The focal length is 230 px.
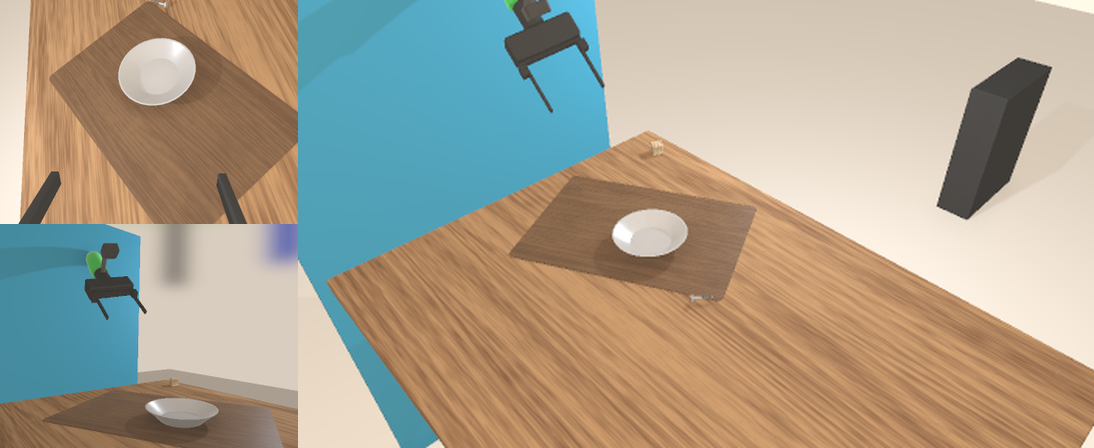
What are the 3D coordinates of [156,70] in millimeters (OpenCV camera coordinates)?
(14, -79, 438)

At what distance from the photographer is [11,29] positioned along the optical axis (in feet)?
5.96

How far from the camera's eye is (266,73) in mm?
395

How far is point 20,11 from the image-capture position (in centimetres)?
187.6

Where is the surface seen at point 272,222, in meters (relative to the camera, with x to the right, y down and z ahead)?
(0.168, 0.150, 0.309)

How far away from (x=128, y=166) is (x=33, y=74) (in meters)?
0.30

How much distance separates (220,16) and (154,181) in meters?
0.34

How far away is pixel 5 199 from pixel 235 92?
1.37m

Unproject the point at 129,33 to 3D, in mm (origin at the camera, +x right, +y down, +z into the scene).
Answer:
(-41, -165, 493)

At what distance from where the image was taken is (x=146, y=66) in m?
0.45

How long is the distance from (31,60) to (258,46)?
1.559ft

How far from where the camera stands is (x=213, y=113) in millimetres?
386

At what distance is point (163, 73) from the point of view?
0.43 m

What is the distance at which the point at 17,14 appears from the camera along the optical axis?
1871 mm

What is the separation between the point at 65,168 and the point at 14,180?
111.8 cm

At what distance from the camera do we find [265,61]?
405 millimetres

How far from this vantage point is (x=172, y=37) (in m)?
0.47

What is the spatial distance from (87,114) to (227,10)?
1.137 ft
